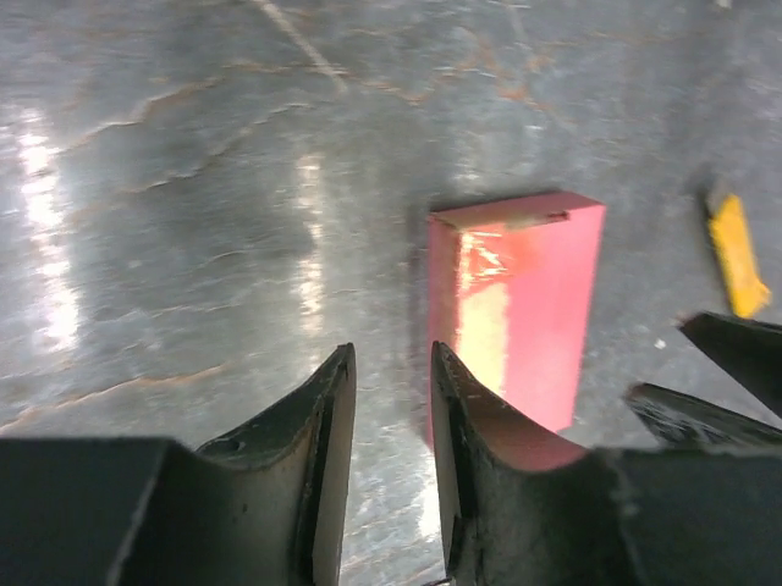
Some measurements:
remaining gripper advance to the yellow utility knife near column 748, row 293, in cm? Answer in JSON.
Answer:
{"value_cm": 13.5}
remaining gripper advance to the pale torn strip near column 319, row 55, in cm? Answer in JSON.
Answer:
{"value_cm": 9.0}
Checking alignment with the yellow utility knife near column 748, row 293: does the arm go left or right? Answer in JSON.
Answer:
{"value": "right"}
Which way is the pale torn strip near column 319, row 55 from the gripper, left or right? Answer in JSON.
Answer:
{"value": "left"}
